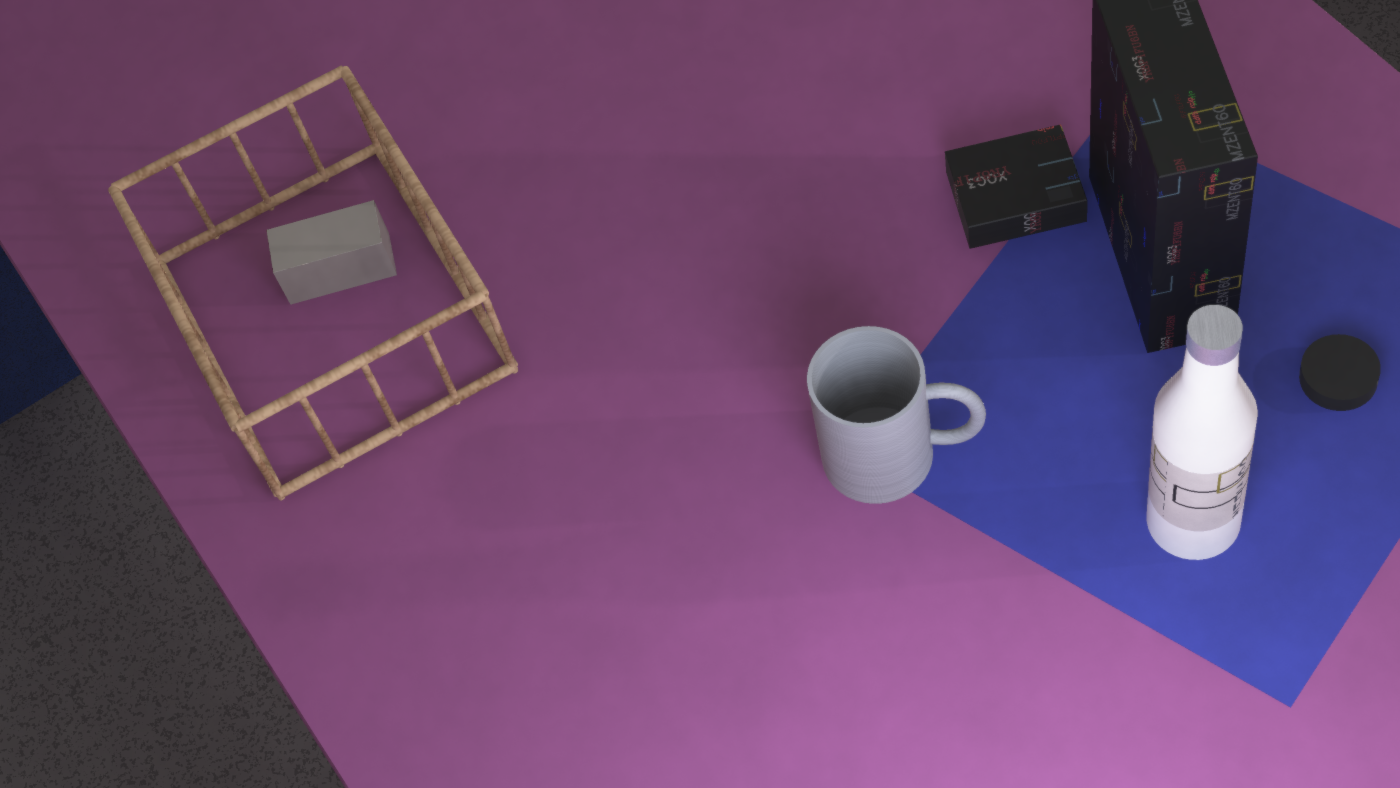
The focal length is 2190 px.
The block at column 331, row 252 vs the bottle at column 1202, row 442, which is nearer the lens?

The bottle.

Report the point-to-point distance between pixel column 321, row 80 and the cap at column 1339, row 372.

74 centimeters.

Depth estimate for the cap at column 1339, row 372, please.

144 centimeters.

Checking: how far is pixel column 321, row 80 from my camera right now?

158 centimeters.

